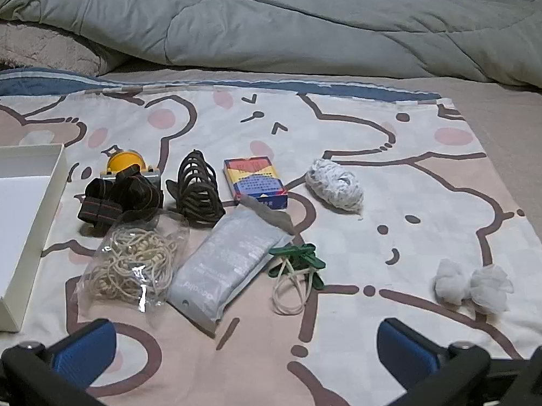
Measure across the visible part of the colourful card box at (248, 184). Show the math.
Actual span ≈ 6.3 cm
Edges: (229, 186), (281, 182)
Apparent span = √((281 - 229)² + (186 - 182)²) = 52 px
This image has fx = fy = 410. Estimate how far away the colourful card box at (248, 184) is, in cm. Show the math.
Depth = focal length · actual span / apparent span = 410 · 6.3 / 52 = 49.7 cm
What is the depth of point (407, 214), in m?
0.458
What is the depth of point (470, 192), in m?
0.485
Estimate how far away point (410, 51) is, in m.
0.766
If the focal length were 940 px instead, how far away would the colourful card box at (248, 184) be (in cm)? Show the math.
Depth = focal length · actual span / apparent span = 940 · 6.3 / 52 = 113.9 cm
